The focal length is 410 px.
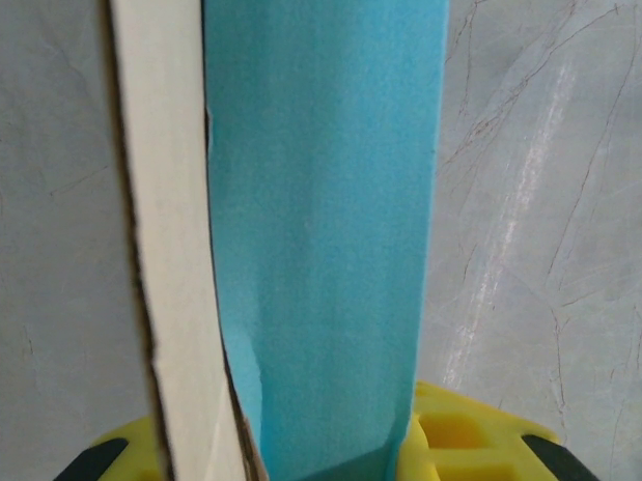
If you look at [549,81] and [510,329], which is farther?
[510,329]

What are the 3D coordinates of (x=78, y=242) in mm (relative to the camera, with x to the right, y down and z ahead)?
(-114, 1, 189)

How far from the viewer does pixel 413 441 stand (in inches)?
2.47

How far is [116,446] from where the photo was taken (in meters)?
0.06

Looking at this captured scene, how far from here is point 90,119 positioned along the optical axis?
17.6cm

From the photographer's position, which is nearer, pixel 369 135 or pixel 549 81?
pixel 369 135

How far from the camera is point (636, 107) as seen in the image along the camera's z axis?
0.561 ft

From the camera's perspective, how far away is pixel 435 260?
0.19m

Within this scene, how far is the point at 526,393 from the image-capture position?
0.668ft

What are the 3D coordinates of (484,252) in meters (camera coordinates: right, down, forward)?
(0.075, 0.005, 0.187)

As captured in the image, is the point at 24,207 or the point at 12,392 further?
the point at 12,392

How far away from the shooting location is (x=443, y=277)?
0.19 metres

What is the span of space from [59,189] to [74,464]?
0.16 meters

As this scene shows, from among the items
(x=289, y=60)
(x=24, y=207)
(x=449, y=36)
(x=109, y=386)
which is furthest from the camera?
(x=109, y=386)

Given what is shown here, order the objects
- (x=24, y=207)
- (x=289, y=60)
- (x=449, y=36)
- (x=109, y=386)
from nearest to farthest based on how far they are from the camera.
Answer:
1. (x=289, y=60)
2. (x=449, y=36)
3. (x=24, y=207)
4. (x=109, y=386)

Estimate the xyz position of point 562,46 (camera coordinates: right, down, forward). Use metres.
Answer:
(0.099, -0.080, 0.166)

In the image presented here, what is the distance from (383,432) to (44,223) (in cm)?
19.0

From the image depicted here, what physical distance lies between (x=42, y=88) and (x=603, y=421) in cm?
31.0

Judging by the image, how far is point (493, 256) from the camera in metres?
0.19

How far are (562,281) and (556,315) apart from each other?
17 millimetres

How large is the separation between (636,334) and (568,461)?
182 millimetres

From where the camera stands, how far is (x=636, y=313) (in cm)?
19.3

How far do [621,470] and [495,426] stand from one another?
216 millimetres
